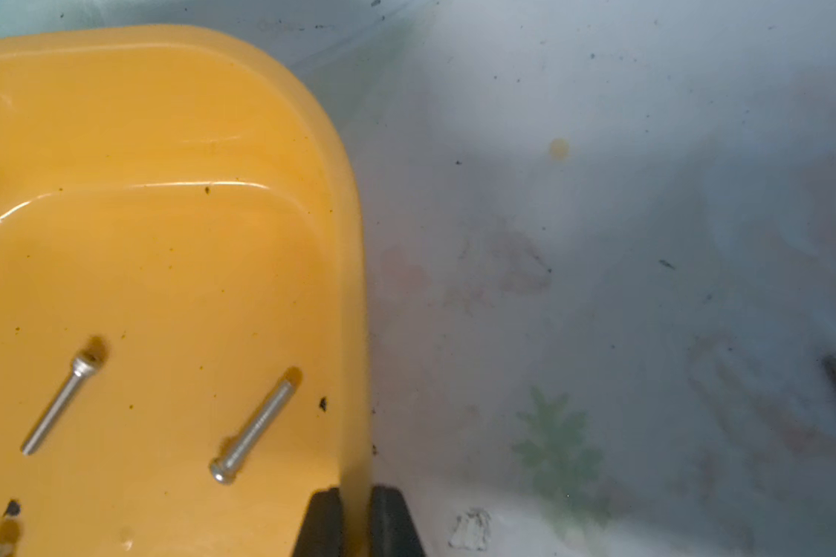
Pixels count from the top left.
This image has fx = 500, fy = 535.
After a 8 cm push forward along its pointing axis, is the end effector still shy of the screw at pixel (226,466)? No
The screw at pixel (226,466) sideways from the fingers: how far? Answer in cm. Left 3.5 cm
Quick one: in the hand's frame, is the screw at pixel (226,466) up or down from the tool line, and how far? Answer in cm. Down 3.5 cm
